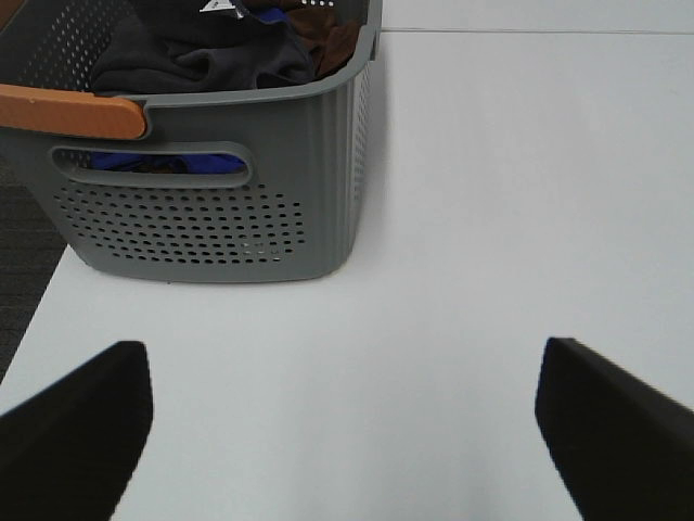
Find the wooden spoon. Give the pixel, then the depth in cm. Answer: No wooden spoon in view.
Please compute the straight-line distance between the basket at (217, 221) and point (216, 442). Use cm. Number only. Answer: 14.8
